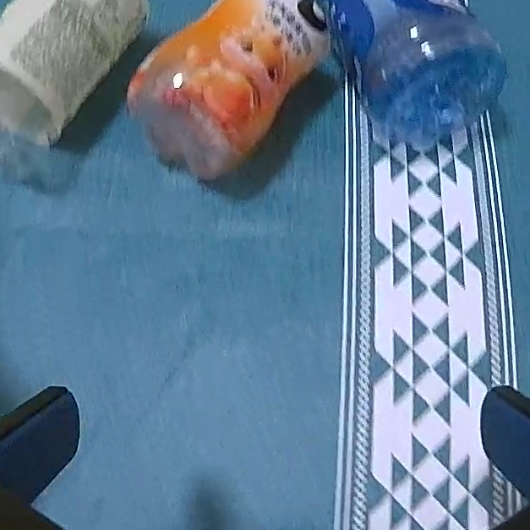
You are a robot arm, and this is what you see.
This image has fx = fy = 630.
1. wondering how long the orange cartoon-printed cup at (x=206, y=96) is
9.3 cm
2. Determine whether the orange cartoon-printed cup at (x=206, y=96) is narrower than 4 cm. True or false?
False
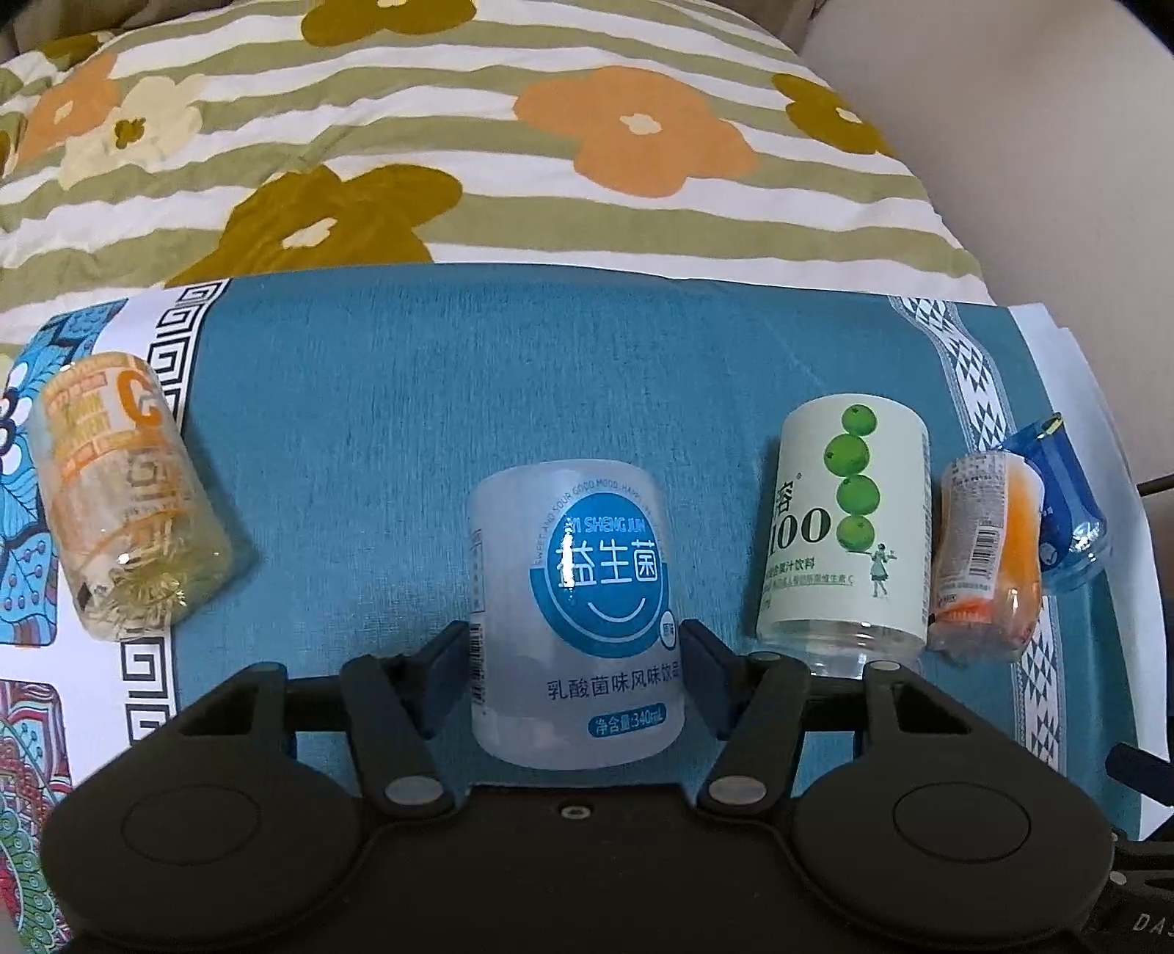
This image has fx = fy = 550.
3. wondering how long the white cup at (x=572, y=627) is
7.3 cm
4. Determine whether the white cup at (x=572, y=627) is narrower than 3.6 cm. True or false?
False
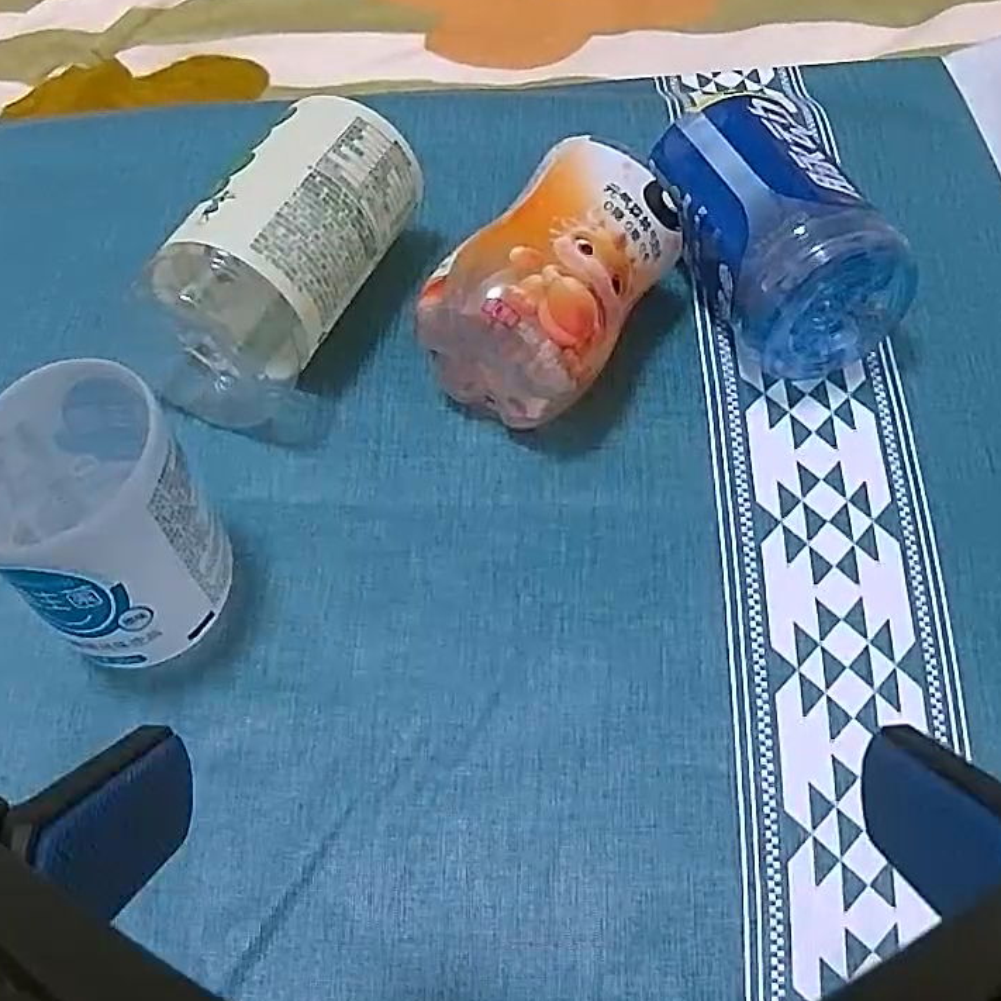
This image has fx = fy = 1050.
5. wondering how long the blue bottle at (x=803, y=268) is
10.1 cm
